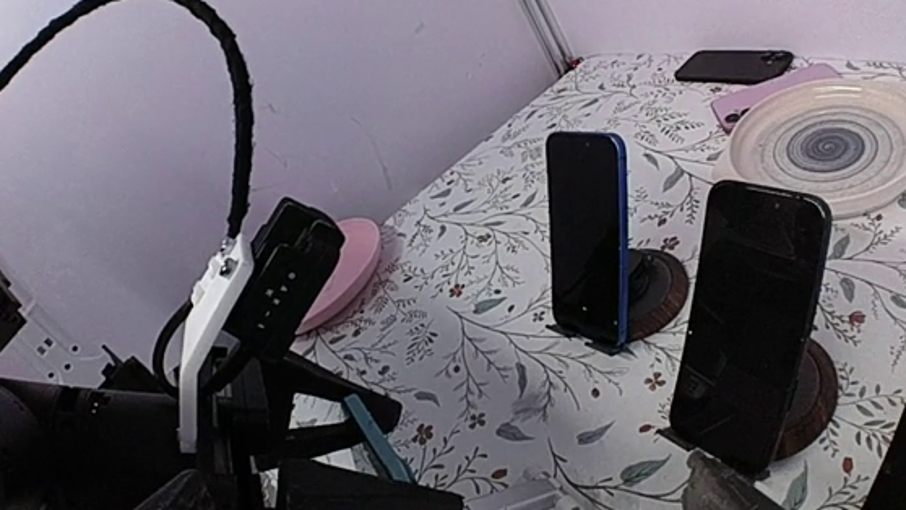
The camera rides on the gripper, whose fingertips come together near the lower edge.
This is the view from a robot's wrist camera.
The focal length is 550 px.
Is the tool tip left of the black phone at x=767, y=236? True or false? true
For alignment with the black stand at x=658, y=281, is a rightward move of the end effector required? True or false? true
